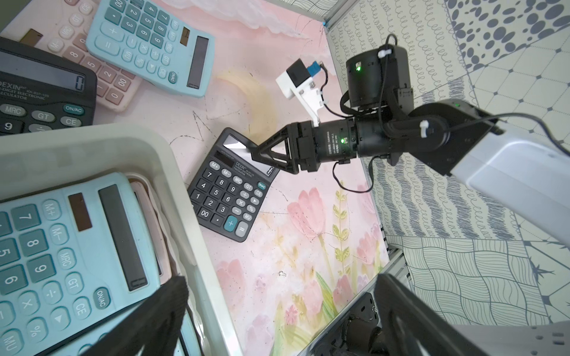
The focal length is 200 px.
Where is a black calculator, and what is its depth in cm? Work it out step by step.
Pixel: (232, 181)
Opposite edges: (209, 228), (251, 141)
Span in the image = sqrt((251 - 209)**2 + (228 - 141)**2) = 97 px
Real span ~ 15.1 cm
Distance from the camera = focal length * real span / span in the image = 200 * 15.1 / 97 = 31.1 cm
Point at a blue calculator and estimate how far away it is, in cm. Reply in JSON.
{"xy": [137, 37], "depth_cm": 28.1}
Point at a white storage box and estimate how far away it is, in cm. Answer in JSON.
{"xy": [58, 157], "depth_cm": 14.7}
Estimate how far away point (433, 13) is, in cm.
47.1
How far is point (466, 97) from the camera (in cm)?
45.0
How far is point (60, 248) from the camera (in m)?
0.177
